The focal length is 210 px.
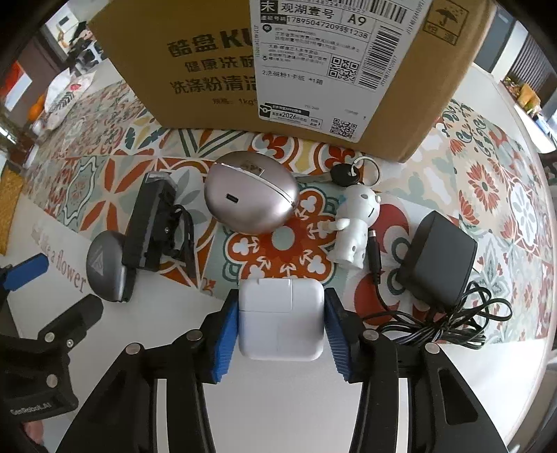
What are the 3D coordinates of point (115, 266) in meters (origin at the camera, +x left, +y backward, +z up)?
(0.121, -0.120, -0.019)

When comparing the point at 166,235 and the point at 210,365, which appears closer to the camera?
the point at 210,365

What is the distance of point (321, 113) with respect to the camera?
0.120 metres

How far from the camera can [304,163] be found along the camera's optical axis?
154 millimetres

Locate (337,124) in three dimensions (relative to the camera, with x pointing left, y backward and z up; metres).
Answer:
(-0.037, -0.127, 0.078)

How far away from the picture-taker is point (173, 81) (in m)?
0.109

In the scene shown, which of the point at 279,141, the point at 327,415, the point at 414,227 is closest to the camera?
the point at 327,415

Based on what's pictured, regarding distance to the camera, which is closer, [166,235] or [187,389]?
[187,389]

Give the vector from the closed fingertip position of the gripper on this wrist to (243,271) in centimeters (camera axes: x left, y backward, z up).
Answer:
(2.6, -0.8, 1.6)

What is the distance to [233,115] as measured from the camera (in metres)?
0.144

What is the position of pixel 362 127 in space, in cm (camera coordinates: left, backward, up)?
(-5.5, -12.3, 7.6)

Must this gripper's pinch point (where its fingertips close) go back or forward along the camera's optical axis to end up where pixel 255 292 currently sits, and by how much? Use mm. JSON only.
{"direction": "back", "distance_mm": 26}

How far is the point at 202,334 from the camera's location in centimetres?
7.5

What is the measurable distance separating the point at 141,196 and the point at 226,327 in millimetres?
113

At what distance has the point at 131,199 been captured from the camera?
16.1cm

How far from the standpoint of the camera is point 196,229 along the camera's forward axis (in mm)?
148

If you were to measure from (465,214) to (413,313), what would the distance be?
10.0 cm

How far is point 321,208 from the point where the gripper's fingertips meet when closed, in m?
0.065

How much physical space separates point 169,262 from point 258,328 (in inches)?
3.49

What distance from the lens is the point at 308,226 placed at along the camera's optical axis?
142mm

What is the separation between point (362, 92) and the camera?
0.094m

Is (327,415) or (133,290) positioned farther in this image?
(133,290)

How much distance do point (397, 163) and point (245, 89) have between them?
12.8cm

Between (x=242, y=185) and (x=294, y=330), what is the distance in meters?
0.084

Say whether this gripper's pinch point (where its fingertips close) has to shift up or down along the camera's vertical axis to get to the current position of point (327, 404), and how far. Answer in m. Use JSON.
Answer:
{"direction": "down", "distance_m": 0.074}

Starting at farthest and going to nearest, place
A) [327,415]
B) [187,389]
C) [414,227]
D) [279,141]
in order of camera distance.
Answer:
[279,141] > [414,227] > [327,415] > [187,389]

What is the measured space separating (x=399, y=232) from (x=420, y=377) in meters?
0.103
